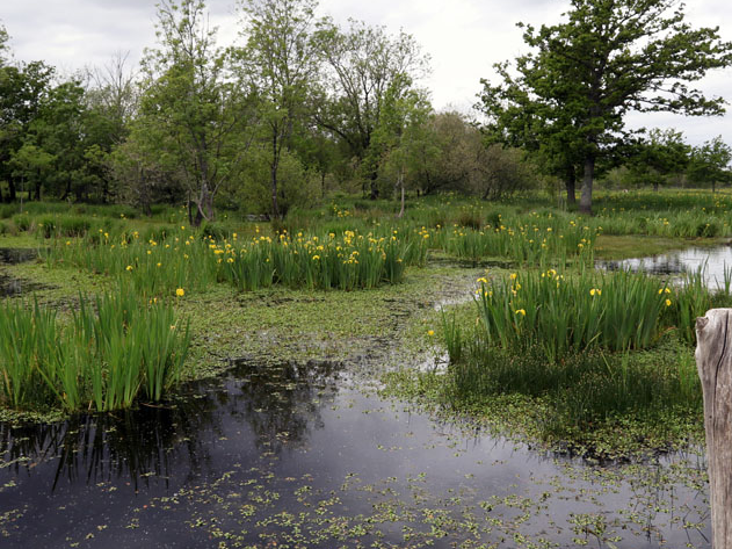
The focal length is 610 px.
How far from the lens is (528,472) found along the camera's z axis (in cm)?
335

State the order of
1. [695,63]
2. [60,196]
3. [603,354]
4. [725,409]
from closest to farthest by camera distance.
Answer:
[725,409], [603,354], [695,63], [60,196]

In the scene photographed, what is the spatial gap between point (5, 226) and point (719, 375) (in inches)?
647

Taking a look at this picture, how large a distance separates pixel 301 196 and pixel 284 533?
1691 centimetres

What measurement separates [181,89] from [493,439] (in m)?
11.2

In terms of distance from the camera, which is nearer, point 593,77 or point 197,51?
point 197,51

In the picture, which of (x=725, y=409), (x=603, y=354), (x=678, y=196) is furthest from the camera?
(x=678, y=196)

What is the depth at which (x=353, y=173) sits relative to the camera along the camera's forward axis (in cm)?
2990

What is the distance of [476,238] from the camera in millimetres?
11362

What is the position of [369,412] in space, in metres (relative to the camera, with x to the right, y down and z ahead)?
(0.02, 0.93, 4.21)

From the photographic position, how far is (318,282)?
27.4ft

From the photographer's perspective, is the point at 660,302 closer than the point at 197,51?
Yes

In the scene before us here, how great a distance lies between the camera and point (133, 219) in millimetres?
19374

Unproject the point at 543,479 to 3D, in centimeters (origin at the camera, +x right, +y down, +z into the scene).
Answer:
(94, 107, 327)

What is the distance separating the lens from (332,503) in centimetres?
306

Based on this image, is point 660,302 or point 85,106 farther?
point 85,106

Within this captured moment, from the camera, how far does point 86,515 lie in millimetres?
2937

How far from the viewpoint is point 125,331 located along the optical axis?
4.88 m

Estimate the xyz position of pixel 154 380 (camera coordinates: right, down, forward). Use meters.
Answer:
(-1.49, 0.74, 4.39)

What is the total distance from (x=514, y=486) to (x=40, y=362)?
3200 millimetres

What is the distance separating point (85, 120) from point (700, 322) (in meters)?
27.2

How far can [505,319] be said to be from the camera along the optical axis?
5.28m

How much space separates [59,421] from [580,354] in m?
3.85
